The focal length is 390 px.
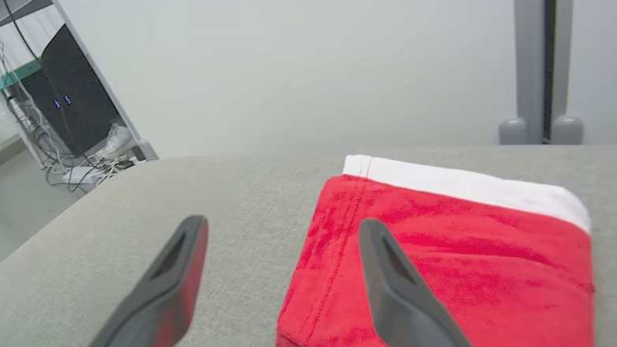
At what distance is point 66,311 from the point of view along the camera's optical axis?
34.1 centimetres

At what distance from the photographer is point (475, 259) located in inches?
8.02

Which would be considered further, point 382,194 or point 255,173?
point 255,173

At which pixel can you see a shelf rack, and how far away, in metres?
(69, 95), 1.681 metres

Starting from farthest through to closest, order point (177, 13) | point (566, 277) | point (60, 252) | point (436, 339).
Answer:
1. point (177, 13)
2. point (60, 252)
3. point (566, 277)
4. point (436, 339)

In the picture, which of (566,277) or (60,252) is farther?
(60,252)

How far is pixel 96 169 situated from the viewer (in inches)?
70.26

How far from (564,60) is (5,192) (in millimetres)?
2519

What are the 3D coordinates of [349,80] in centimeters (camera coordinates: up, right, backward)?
(16.7, 7.2, -71.9)

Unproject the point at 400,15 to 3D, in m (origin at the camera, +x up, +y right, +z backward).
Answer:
(0.237, 0.138, -0.612)

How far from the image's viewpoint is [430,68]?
2.088 feet

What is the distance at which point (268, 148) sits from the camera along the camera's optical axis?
3.057ft

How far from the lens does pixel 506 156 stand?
1.180 ft

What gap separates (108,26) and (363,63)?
0.656 m

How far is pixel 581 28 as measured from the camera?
52.0 centimetres

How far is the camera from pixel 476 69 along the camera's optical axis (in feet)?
1.990

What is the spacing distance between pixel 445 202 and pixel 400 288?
0.174m

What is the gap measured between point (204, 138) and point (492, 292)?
0.930 m
